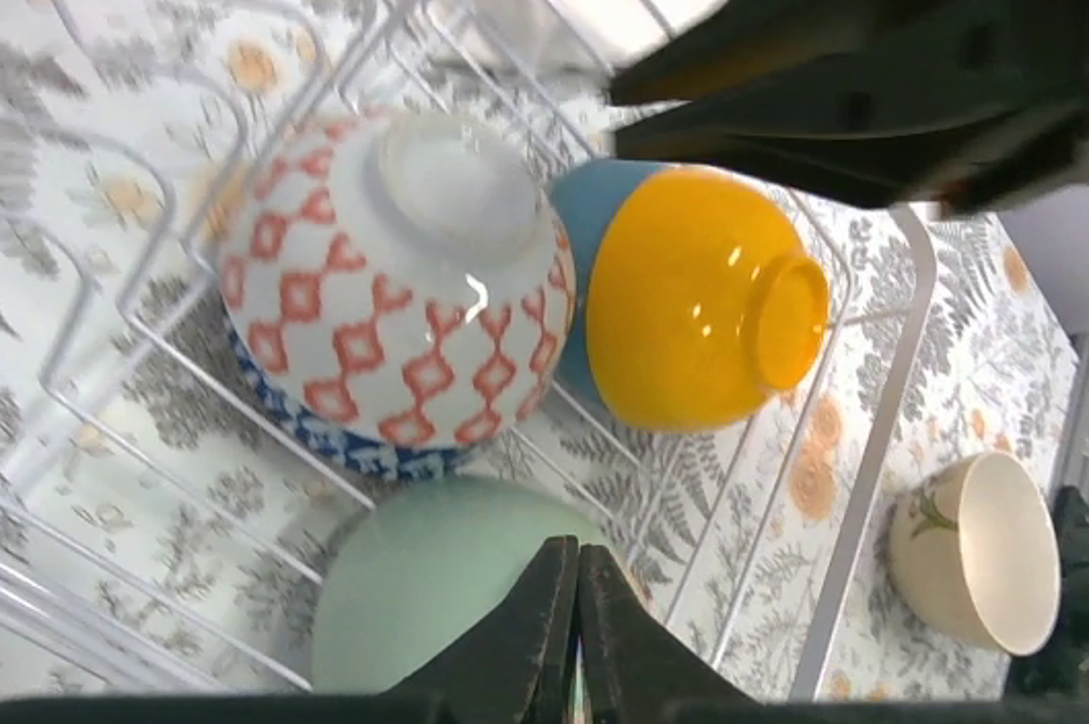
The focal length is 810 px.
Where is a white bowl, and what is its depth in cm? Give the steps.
Position in the image: (398, 260)
Edge pixels: (249, 199), (561, 347)
Apparent size = √((561 − 249)² + (347 − 199)²) = 345 px
Actual size ≈ 10.1 cm
Depth = focal length × actual size ÷ apparent size = 810 × 10.1 ÷ 345 = 23.7 cm
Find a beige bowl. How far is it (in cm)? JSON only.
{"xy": [952, 562], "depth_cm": 43.5}
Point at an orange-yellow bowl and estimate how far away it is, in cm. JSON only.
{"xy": [709, 299], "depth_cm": 29.2}
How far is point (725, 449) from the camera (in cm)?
42.0
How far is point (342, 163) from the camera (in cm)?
22.4
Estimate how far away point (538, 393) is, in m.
0.270
